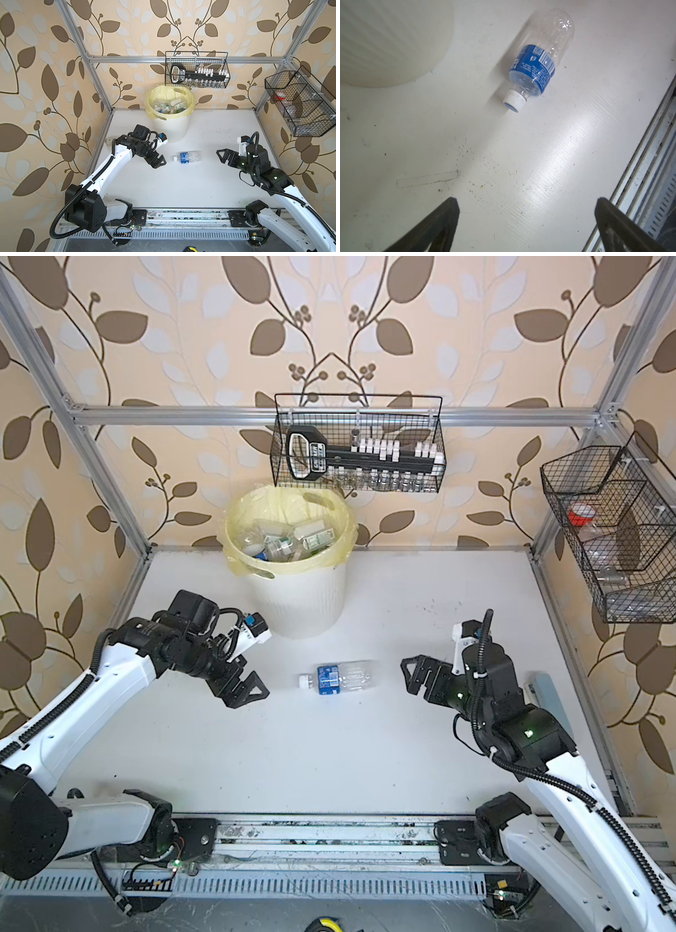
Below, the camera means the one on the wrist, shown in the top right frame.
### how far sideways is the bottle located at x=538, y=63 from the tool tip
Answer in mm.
19 mm to the right

